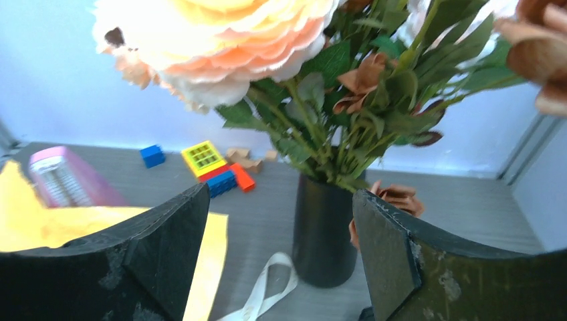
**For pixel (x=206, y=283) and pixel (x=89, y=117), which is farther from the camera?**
Pixel (x=89, y=117).

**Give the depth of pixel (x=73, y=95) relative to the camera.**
625 millimeters.

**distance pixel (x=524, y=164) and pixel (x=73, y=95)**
941 millimeters.

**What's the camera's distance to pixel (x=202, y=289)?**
364 millimeters.

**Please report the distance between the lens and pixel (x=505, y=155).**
576 millimeters.

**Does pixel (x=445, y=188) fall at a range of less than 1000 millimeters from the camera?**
Yes.

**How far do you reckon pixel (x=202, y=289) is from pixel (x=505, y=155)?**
614 millimeters.

